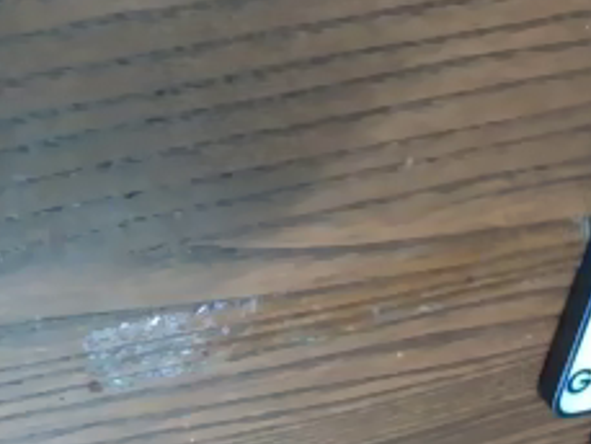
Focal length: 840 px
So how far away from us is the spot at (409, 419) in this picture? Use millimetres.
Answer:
Maybe 229mm.
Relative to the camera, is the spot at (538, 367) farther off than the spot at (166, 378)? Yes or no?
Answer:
yes
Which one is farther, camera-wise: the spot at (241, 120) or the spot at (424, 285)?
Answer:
The spot at (424, 285), it's more distant.
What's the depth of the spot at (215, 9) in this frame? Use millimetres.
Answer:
About 148mm.
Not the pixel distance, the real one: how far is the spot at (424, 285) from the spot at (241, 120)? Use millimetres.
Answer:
Roughly 69mm in a straight line.
